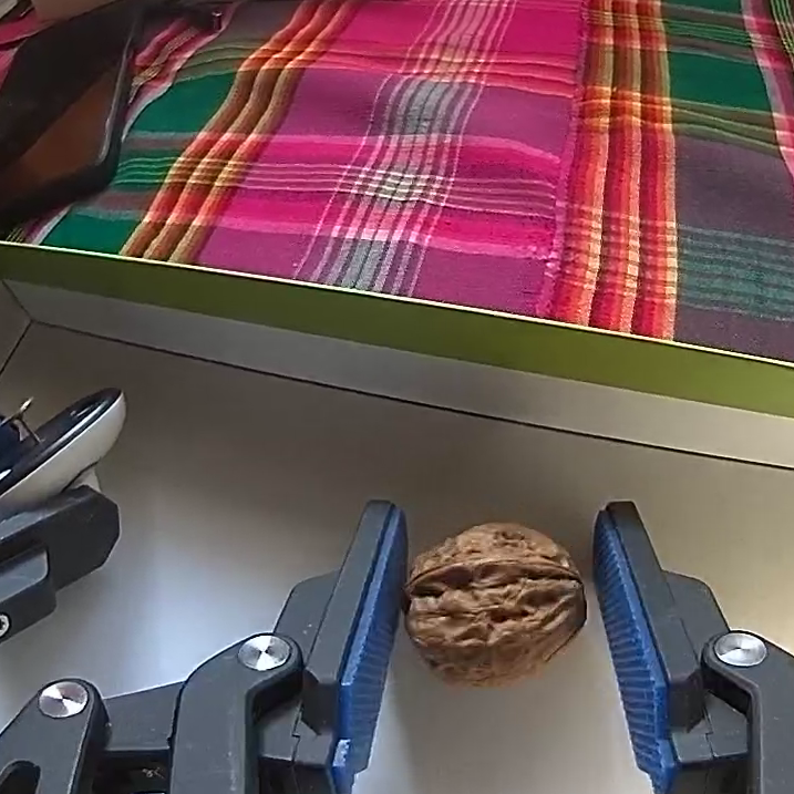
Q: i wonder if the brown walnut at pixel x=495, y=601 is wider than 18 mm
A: yes
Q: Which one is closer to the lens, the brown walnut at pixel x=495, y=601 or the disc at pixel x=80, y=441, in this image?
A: brown walnut
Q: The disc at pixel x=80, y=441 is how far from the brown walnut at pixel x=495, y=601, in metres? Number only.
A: 0.089
